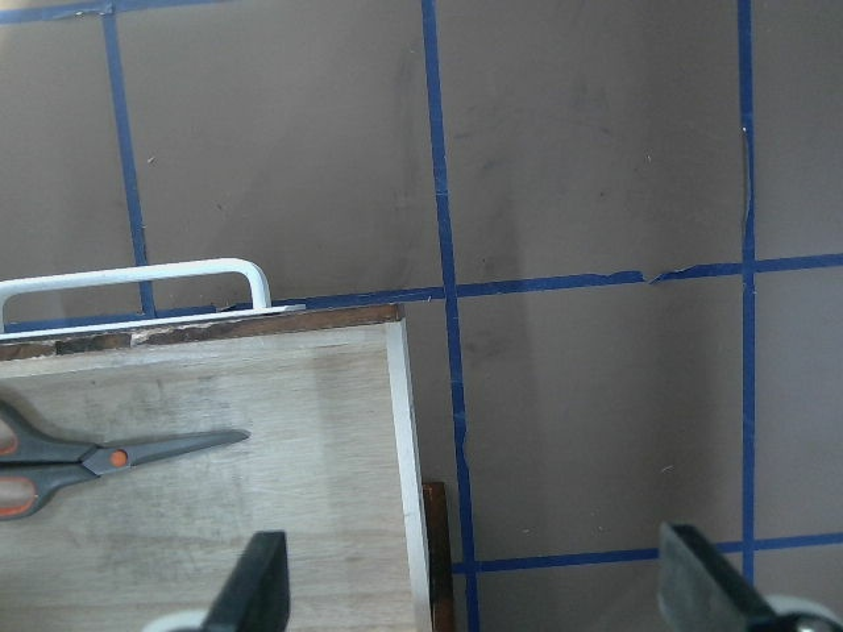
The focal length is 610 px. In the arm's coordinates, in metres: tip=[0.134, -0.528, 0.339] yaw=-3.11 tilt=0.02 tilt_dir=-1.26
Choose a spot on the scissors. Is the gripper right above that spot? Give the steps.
Scissors: at (40, 464)
Spot straight below the gripper: (445, 356)
Offset right in the picture ~ -0.258 m
Offset up in the picture ~ -0.046 m
Picture right, in the arm's axes = (cos(yaw), sin(yaw)) = (cos(-3.11), sin(-3.11)) = (-1.000, -0.032)
Picture up, in the arm's axes = (-sin(yaw), cos(yaw)) = (0.032, -1.000)
Move = offset right * picture right + offset up * picture up = -0.258 * (-1.000, -0.032) + (-0.046) * (0.032, -1.000) = (0.257, 0.054) m
Target = tip + move = (0.134, -0.528) + (0.257, 0.054) = (0.391, -0.474) m
Distance to move = sqrt(0.257**2 + 0.054**2) = 0.263 m
Lined up (within 0.02 m)? 0.263 >= 0.02, so no
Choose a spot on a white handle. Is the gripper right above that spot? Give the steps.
White handle: at (212, 266)
Spot straight below the gripper: (445, 356)
Offset right in the picture ~ -0.134 m
Offset up in the picture ~ 0.075 m
Picture right, in the arm's axes = (cos(yaw), sin(yaw)) = (cos(-3.11), sin(-3.11)) = (-1.000, -0.032)
Picture up, in the arm's axes = (-sin(yaw), cos(yaw)) = (0.032, -1.000)
Move = offset right * picture right + offset up * picture up = -0.134 * (-1.000, -0.032) + 0.075 * (0.032, -1.000) = (0.136, -0.071) m
Target = tip + move = (0.134, -0.528) + (0.136, -0.071) = (0.270, -0.599) m
Distance to move = sqrt(0.136**2 + (-0.071)**2) = 0.153 m
Lined up (within 0.02 m)? 0.153 >= 0.02, so no
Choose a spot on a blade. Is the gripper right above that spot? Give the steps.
Blade: at (109, 460)
Spot straight below the gripper: (445, 356)
Offset right in the picture ~ -0.214 m
Offset up in the picture ~ -0.044 m
Picture right, in the arm's axes = (cos(yaw), sin(yaw)) = (cos(-3.11), sin(-3.11)) = (-1.000, -0.032)
Picture up, in the arm's axes = (-sin(yaw), cos(yaw)) = (0.032, -1.000)
Move = offset right * picture right + offset up * picture up = -0.214 * (-1.000, -0.032) + (-0.044) * (0.032, -1.000) = (0.213, 0.051) m
Target = tip + move = (0.134, -0.528) + (0.213, 0.051) = (0.347, -0.477) m
Distance to move = sqrt(0.213**2 + 0.051**2) = 0.219 m
Lined up (within 0.02 m)? 0.219 >= 0.02, so no
